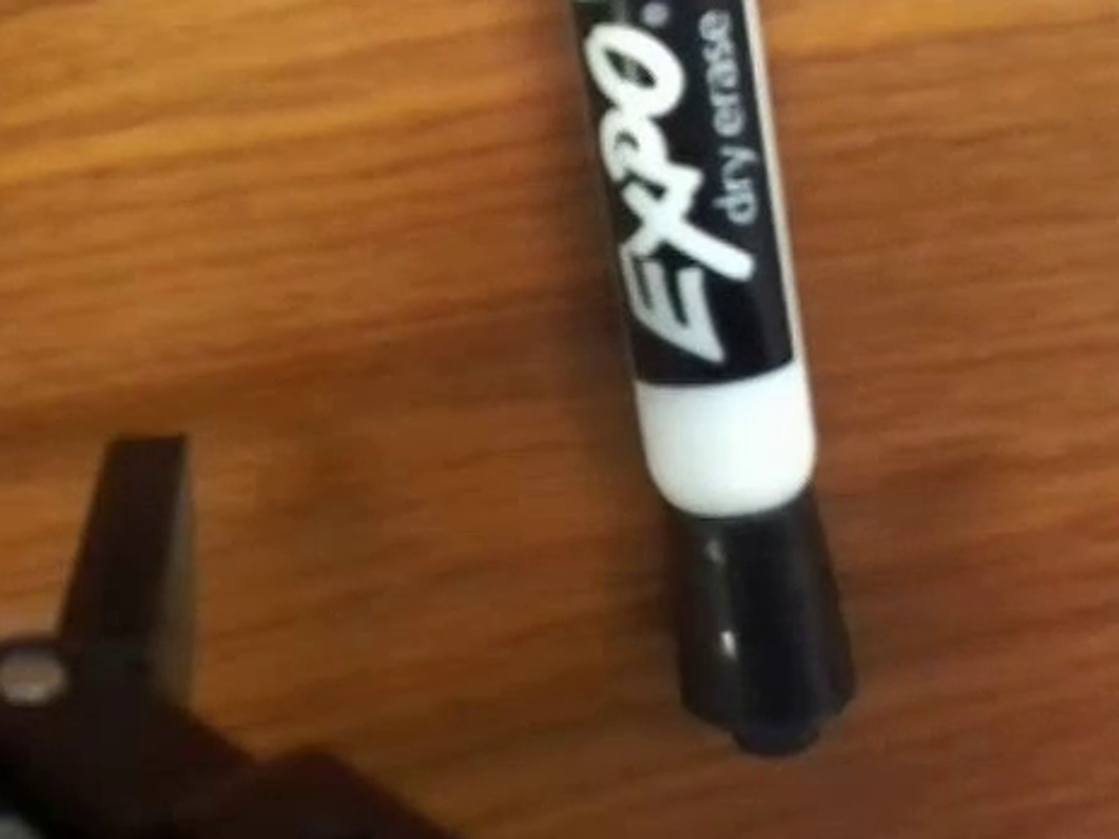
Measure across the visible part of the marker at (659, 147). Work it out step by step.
True span ≈ 1.7 cm
Endpoints: (596, 157), (771, 132)
Span in the image = √((771 − 596)² + (157 − 132)²) = 177 px
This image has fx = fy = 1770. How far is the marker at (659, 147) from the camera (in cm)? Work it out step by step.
Distance from the camera = focal length × true span / span in the image = 1770 × 1.7 / 177 = 17.0 cm
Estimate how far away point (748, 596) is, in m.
0.180
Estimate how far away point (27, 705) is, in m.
0.111
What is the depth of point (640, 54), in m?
0.166
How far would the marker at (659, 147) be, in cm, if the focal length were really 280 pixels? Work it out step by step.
Distance from the camera = focal length × true span / span in the image = 280 × 1.7 / 177 = 2.7 cm
